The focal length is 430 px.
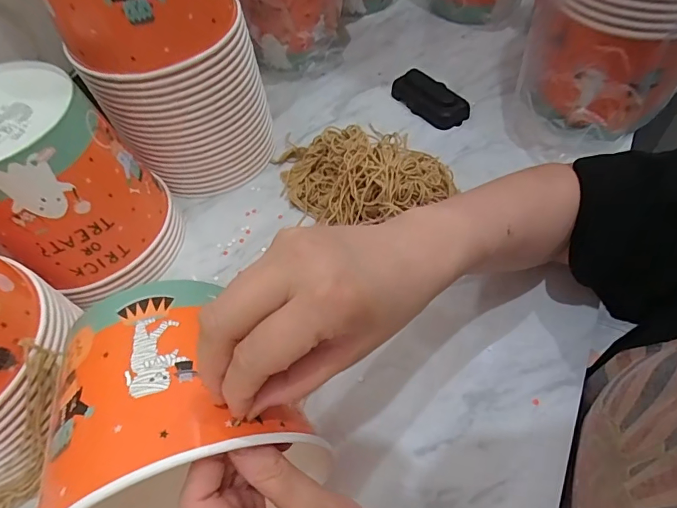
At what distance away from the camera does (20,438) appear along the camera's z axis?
306 millimetres

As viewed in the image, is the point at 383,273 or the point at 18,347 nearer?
the point at 383,273

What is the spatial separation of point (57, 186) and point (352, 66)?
43.2 cm

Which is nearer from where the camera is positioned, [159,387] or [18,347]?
[159,387]

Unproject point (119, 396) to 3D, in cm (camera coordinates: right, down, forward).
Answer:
(-11.2, 7.5, 22.4)

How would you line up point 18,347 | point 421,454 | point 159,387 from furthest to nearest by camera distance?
point 421,454 > point 18,347 > point 159,387

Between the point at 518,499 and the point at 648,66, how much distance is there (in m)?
0.406

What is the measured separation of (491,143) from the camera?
0.514 metres

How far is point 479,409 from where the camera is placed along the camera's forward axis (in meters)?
0.340

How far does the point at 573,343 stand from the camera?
363 mm

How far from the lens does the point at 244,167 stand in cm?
50.8

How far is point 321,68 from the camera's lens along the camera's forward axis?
0.619 metres

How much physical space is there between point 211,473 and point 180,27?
353 millimetres

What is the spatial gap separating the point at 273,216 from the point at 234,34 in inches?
6.98

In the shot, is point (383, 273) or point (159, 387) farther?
point (159, 387)

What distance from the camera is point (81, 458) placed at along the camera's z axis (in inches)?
8.07

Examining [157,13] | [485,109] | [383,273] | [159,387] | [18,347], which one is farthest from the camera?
[485,109]

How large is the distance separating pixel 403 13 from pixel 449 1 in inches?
2.83

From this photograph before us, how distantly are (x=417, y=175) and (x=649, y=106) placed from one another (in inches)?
10.51

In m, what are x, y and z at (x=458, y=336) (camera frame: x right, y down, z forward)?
(0.111, 0.076, 0.380)

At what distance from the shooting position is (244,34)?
1.456ft

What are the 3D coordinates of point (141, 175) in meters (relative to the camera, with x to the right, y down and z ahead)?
(-0.185, -0.072, 0.423)

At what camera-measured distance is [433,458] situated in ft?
1.055
